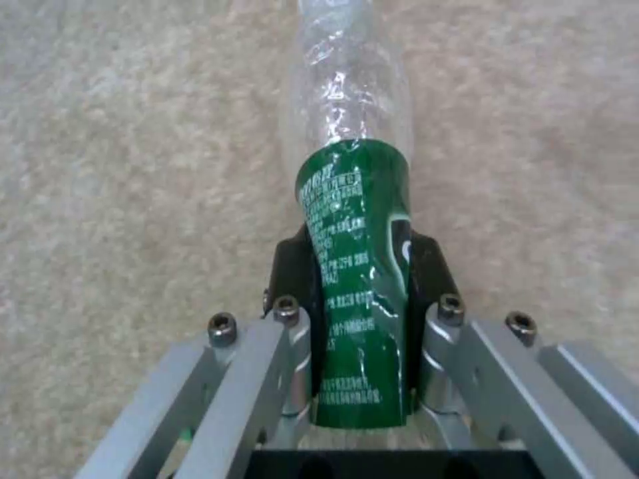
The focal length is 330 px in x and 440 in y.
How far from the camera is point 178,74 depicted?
185 millimetres

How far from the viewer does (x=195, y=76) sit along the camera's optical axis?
184 mm

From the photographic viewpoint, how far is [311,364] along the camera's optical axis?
0.095m

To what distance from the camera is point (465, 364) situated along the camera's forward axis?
0.081 meters

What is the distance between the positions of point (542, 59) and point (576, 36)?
2.3 cm

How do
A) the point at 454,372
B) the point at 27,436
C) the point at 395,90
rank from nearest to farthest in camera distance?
the point at 454,372
the point at 395,90
the point at 27,436

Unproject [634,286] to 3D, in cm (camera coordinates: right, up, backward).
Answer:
(14.3, -1.6, -14.6)

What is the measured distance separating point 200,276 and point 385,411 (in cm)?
10.3

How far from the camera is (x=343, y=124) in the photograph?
0.108m

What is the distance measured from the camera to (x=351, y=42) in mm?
116

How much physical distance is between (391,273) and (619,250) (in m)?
0.129

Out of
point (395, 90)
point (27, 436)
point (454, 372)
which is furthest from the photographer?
point (27, 436)

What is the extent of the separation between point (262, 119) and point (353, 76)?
77mm

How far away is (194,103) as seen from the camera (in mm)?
180

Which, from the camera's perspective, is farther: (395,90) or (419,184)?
(419,184)

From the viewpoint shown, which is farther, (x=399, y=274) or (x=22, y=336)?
(x=22, y=336)

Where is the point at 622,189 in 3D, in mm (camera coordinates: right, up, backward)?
(148, 18, -157)

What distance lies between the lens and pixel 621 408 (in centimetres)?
6.3

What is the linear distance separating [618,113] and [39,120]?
0.314 meters

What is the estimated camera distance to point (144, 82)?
185mm

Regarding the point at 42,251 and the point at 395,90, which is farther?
the point at 42,251

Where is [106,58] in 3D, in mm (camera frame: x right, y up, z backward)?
(-126, 80, -190)

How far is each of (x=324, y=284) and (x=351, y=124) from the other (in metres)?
0.041
